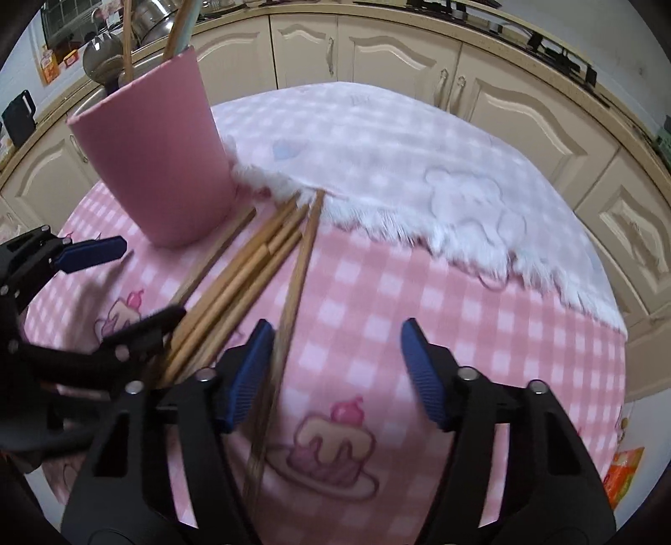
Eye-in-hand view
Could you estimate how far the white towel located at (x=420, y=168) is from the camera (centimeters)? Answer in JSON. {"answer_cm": 18.0}
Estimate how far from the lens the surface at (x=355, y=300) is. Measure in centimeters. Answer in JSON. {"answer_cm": 13.1}
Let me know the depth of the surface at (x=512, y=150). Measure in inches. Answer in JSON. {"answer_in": 8.0}
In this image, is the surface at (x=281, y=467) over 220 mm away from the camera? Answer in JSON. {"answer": false}
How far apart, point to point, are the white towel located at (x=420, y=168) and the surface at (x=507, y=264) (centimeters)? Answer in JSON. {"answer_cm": 9.4}
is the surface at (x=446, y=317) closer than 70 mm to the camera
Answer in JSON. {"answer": false}
